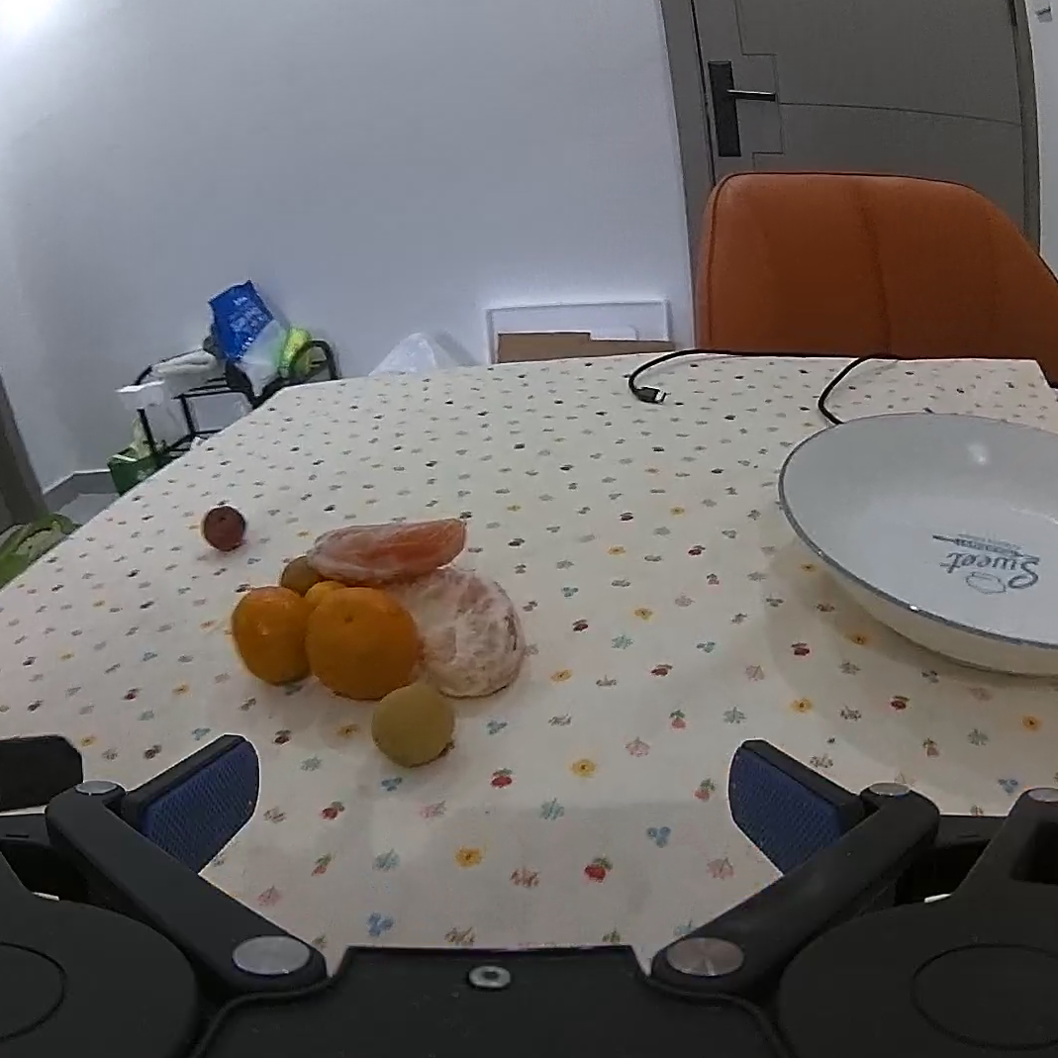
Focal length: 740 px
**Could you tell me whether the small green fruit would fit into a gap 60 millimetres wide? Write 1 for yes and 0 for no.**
1

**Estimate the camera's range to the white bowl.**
I'd say 288 millimetres.

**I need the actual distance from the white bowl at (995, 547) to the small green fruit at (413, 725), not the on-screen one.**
Roughly 272 millimetres.

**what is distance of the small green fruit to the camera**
Close to 238 millimetres.

